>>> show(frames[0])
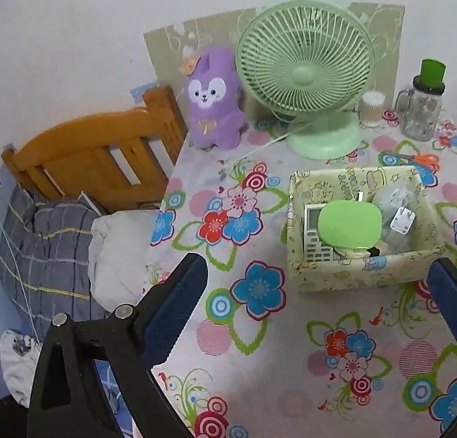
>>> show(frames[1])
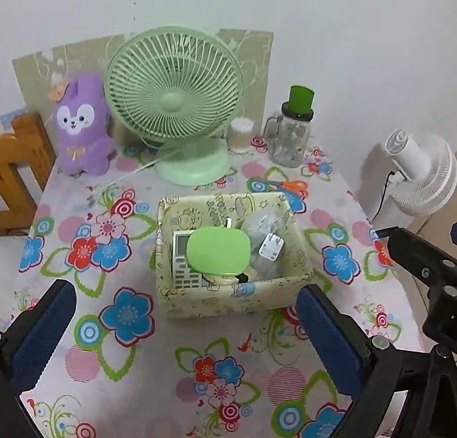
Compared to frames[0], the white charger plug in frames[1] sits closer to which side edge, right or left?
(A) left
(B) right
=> A
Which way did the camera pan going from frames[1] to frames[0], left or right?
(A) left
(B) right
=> A
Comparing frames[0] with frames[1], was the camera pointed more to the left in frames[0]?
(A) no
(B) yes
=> B
